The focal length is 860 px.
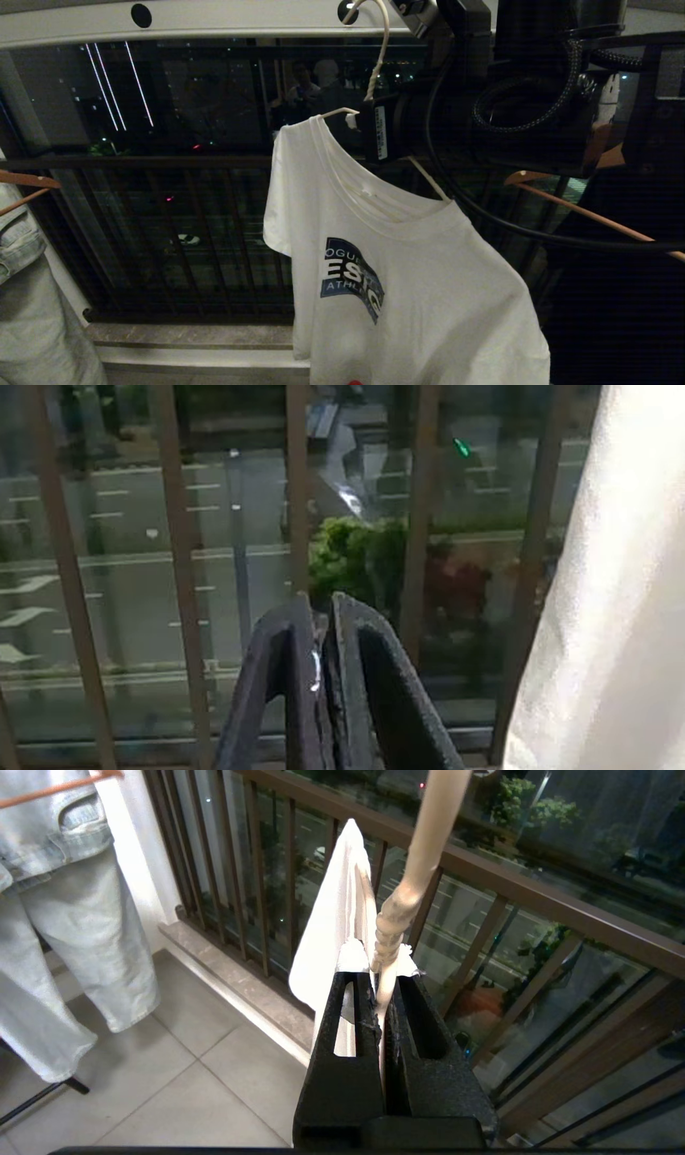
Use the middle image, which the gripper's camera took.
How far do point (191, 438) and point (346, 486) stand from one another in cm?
17.4

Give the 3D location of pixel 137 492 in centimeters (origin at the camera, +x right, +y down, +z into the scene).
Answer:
(-22.4, -9.2, 92.5)

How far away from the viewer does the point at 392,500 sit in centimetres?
96.1

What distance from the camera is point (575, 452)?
0.939m

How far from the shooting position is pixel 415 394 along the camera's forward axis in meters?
0.899

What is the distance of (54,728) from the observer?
1.096 m

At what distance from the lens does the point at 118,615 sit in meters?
1.011

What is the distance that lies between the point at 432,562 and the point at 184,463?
0.307 m

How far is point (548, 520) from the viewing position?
97.3 centimetres

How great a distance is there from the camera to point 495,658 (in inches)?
43.08

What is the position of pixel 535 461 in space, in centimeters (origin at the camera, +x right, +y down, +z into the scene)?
(19.7, -11.9, 94.1)

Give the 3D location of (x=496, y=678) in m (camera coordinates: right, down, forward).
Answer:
(0.191, 0.129, 1.108)

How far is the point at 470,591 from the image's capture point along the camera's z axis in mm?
1037

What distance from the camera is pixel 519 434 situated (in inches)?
36.78

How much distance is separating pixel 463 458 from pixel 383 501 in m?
0.095
